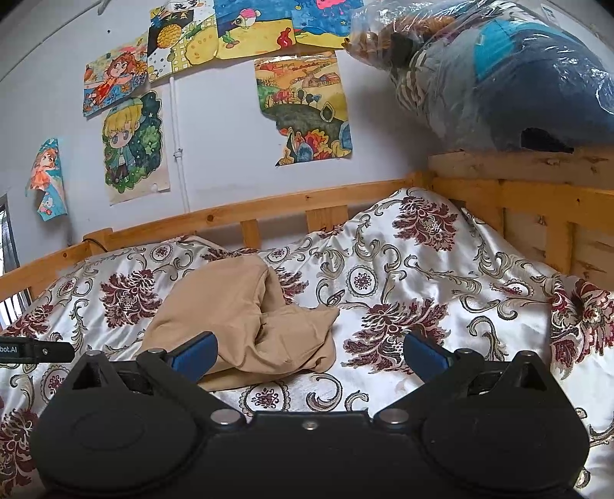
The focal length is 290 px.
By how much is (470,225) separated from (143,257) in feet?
2.659

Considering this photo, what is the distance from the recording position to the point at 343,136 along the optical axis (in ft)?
2.644

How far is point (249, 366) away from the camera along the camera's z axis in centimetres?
30.0

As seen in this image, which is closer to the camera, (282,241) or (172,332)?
(172,332)

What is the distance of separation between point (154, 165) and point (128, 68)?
41.3 centimetres

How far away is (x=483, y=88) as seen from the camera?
0.356 metres

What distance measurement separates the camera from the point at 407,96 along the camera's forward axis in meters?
0.587

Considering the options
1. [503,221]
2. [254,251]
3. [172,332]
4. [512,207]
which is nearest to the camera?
[172,332]

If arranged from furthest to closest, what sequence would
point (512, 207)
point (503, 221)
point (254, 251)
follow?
point (254, 251)
point (503, 221)
point (512, 207)

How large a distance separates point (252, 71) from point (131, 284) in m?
0.709

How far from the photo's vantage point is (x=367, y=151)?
2.691ft

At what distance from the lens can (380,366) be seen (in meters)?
0.338

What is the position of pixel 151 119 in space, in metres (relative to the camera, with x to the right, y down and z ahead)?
(-0.524, -0.478, 0.748)

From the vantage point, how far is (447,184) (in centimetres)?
67.5

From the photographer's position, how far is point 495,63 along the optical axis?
31.1cm

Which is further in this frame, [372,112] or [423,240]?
[372,112]

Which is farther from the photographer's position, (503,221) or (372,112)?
(372,112)

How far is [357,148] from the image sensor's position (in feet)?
2.682

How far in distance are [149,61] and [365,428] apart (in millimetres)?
1111

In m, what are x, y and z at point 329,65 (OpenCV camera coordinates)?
(0.058, -0.628, 0.738)

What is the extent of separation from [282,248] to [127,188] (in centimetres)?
58.8

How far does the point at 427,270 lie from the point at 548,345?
0.292 meters

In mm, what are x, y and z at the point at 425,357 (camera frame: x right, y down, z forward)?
(46, 37, 104)
